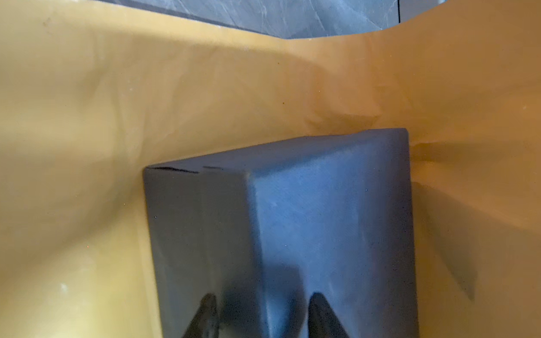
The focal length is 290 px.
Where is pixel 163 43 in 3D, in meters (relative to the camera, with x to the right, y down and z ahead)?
(-0.052, -0.058, 0.137)

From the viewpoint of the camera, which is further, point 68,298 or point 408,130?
point 408,130

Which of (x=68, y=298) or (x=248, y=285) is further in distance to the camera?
(x=68, y=298)

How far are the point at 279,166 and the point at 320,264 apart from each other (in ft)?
0.12

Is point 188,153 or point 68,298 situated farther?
point 188,153

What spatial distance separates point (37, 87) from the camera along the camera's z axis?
0.336 ft

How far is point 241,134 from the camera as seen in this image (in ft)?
0.58

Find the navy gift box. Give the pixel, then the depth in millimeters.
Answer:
(332, 214), 108 millimeters

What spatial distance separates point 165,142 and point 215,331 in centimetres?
8.5

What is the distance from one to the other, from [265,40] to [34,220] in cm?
15.4

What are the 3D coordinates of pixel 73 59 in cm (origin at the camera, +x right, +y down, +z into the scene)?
(-7.8, -4.1, 11.0)

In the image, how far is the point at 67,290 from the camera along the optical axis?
114 millimetres

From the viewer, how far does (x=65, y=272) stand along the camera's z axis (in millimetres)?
113

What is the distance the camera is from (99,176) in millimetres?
120

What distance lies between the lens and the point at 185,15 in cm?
14.5

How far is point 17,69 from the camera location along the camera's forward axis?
98mm

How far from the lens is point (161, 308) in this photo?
5.45 inches

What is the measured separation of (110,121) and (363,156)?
10.9 cm
